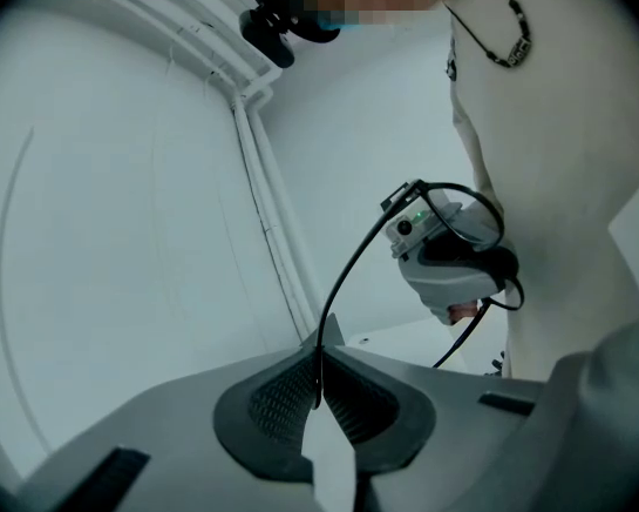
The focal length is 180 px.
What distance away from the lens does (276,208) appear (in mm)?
1064

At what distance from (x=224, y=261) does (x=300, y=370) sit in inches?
26.90

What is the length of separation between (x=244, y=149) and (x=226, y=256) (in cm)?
81.7

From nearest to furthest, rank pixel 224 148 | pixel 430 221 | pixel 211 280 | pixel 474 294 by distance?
pixel 474 294 < pixel 430 221 < pixel 211 280 < pixel 224 148

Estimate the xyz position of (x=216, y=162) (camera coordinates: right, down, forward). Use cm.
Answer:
(-55.1, -50.5, 80.8)

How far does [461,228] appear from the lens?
150 mm

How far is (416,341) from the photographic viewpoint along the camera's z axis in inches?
29.27

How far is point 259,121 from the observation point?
3.896ft

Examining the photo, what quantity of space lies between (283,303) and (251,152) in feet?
3.20

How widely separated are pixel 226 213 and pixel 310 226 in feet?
1.63

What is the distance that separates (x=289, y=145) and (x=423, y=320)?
1403 mm

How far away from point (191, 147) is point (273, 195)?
54.8 cm

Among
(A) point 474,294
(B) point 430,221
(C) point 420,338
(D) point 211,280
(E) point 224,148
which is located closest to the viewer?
(A) point 474,294

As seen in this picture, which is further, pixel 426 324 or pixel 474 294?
pixel 426 324

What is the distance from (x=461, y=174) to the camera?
2.498 ft

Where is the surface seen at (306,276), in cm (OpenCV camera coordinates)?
(-7.4, 11.7, 100.2)

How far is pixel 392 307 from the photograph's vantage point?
0.91m

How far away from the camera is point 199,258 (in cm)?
56.2

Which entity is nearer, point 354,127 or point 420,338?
point 420,338

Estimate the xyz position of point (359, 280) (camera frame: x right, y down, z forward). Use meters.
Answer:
(0.226, 0.136, 0.979)

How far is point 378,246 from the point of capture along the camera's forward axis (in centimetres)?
94.2

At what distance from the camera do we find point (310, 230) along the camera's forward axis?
108.8 centimetres

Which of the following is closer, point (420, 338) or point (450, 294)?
point (450, 294)
